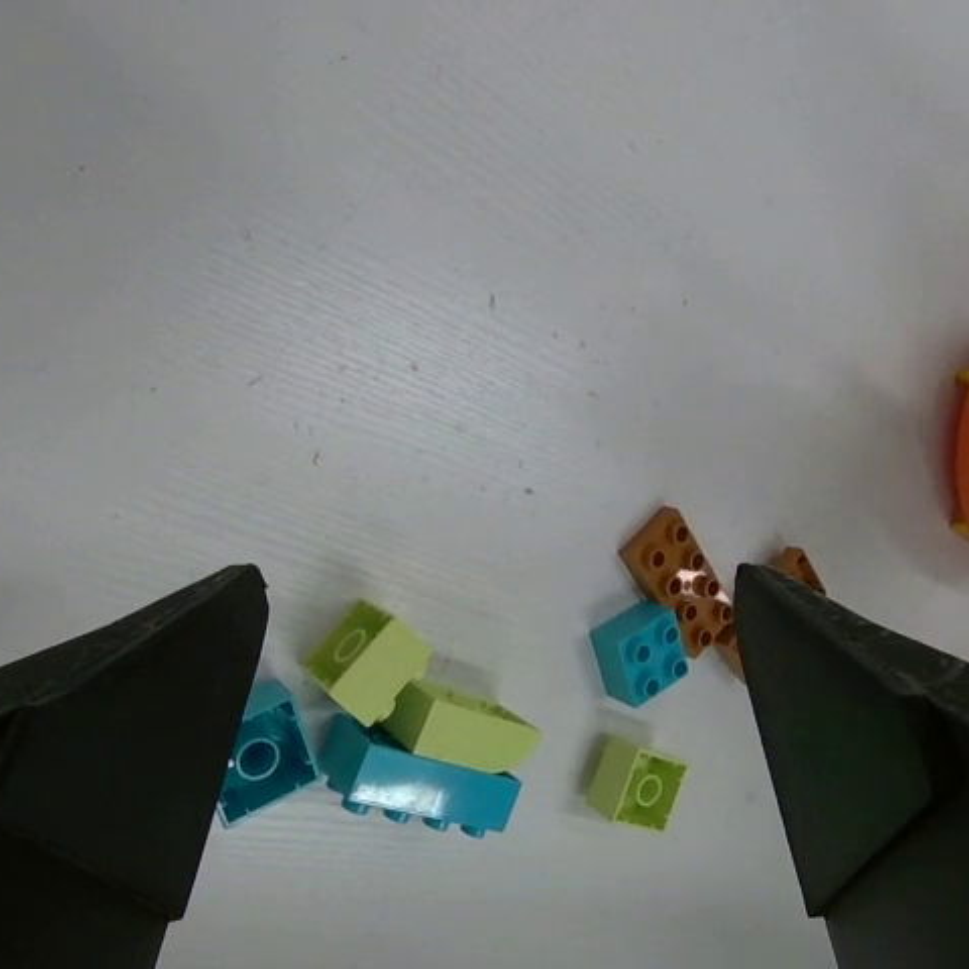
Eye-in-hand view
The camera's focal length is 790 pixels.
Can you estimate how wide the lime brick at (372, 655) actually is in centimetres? 3.1
